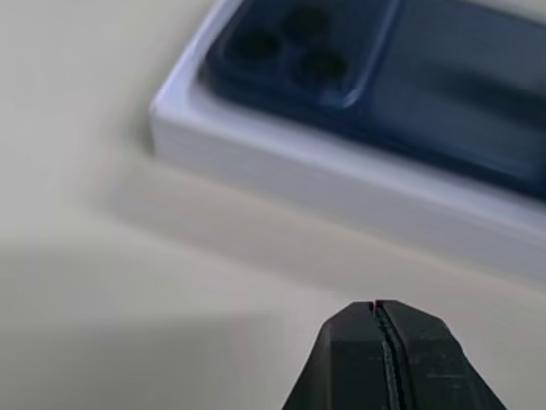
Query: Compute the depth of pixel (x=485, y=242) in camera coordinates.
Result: 15.2 cm
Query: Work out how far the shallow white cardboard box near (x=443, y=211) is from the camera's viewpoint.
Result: 15.2 cm
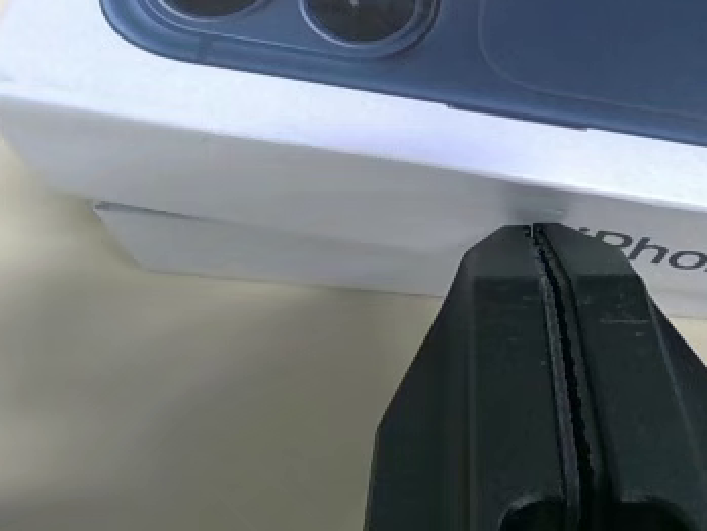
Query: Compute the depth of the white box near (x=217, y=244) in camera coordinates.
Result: 11.7 cm
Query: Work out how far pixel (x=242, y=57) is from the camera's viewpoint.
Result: 9.2 cm
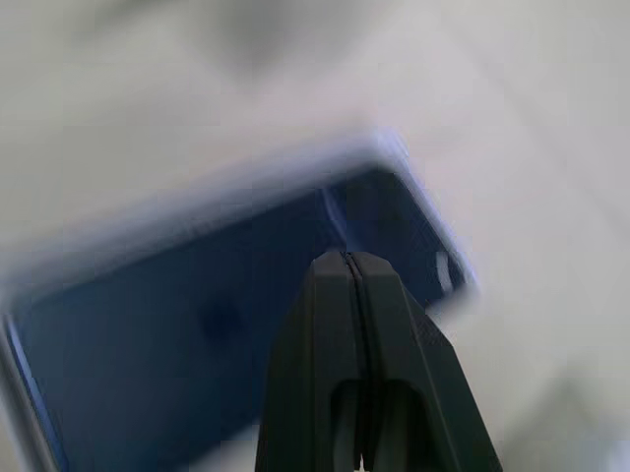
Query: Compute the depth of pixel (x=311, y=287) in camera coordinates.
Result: 7.2 cm
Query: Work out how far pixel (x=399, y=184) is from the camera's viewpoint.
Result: 17.2 cm
